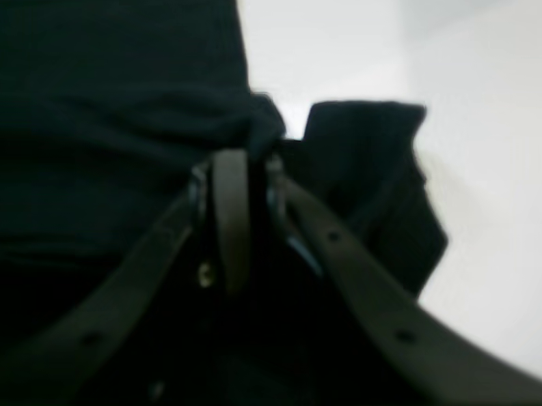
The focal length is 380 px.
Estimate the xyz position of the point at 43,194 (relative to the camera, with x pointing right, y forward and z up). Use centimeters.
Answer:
(-9.1, 14.5, 0.3)

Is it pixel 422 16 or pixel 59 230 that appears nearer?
pixel 59 230

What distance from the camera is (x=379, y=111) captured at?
160 millimetres

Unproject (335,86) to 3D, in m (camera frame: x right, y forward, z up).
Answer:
(0.031, 0.184, 0.057)

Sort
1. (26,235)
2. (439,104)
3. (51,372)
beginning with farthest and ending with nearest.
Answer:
1. (439,104)
2. (26,235)
3. (51,372)

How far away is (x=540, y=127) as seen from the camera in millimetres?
186

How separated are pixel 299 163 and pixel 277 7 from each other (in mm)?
96

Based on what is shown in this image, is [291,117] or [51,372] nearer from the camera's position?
[51,372]

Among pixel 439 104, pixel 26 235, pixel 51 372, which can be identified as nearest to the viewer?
pixel 51 372

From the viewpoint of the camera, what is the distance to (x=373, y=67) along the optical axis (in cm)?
18.9

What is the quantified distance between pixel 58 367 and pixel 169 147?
0.112 m

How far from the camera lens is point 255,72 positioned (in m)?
0.180

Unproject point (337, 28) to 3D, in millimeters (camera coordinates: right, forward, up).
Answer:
(34, 195, 90)

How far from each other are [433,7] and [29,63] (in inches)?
7.91

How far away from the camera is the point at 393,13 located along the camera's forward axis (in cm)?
20.0

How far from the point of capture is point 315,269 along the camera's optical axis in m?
0.079

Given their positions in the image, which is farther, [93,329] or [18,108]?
[18,108]

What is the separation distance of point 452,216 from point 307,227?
108mm

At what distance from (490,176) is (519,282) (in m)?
0.048

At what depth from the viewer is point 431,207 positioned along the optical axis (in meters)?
0.162

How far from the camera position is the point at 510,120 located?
7.33 inches

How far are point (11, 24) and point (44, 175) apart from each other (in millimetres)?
77

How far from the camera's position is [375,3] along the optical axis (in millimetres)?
201
